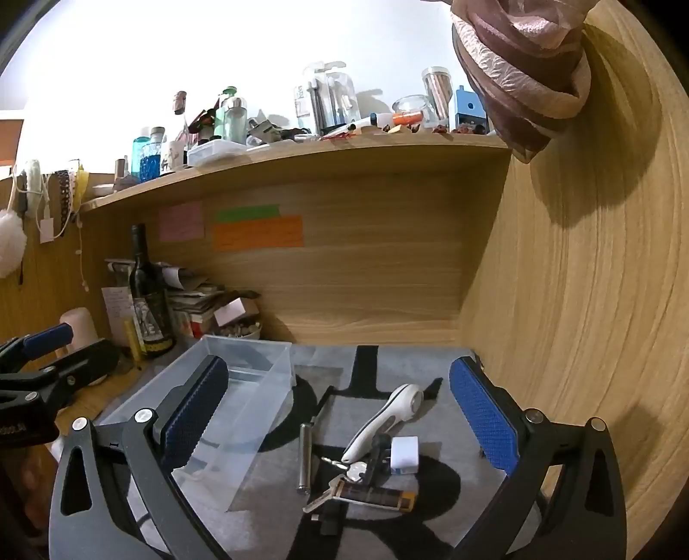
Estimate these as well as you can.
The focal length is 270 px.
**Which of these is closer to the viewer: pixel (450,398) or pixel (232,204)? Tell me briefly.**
Of pixel (450,398) and pixel (232,204), the shallower in depth is pixel (450,398).

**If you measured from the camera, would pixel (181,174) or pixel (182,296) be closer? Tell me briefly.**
In the depth comparison of pixel (181,174) and pixel (182,296), the closer one is pixel (181,174).

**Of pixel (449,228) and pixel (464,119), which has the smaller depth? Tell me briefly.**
Weighing pixel (449,228) against pixel (464,119) for camera distance, the nearer is pixel (464,119).

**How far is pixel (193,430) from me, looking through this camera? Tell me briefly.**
The z-distance from the camera to pixel (193,430) is 7.1 cm.

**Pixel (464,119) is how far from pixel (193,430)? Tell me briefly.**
In the real scene, pixel (193,430) and pixel (464,119) are separated by 41.8 cm, point to point.

